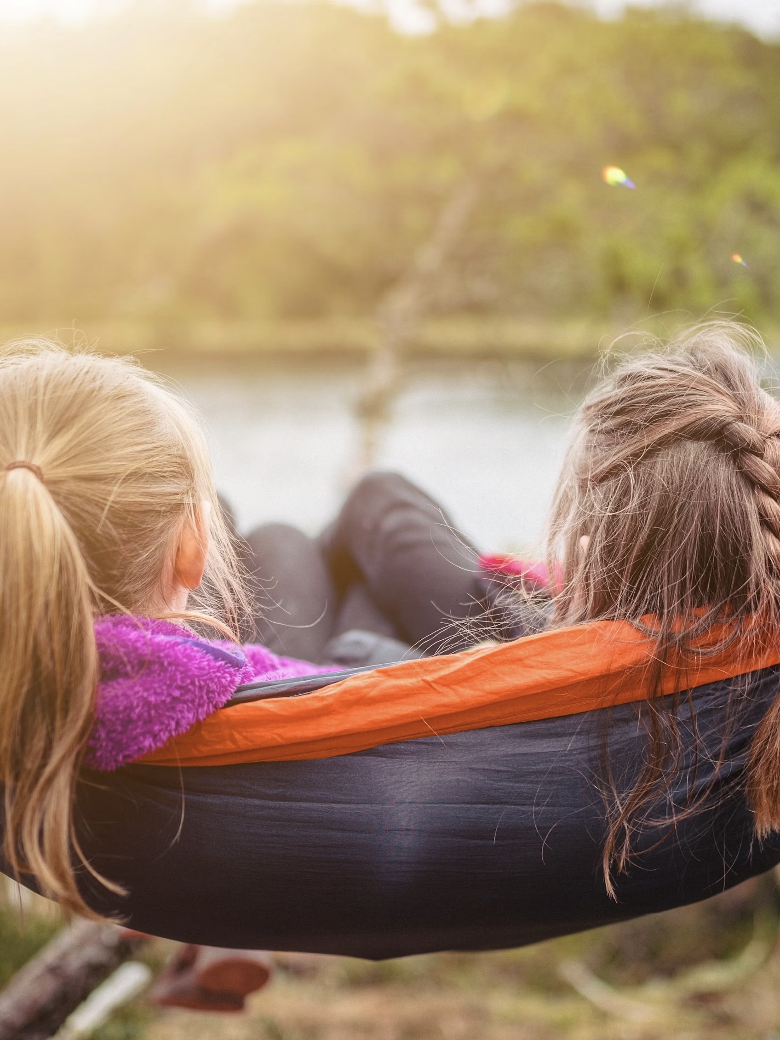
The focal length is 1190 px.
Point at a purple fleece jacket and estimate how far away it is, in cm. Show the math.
Position in the image: (165, 683)
Endpoints: (94, 710), (329, 669)
Span in pixels = sqrt((329 - 94)^2 + (710 - 669)^2) = 239 px
Physical span: about 19.0 cm
Depth = focal length * physical span / span in pixels = 1190 * 19.0 / 239 = 94.6 cm
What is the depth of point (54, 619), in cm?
91.0
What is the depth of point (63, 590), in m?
0.912
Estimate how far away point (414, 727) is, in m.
0.999
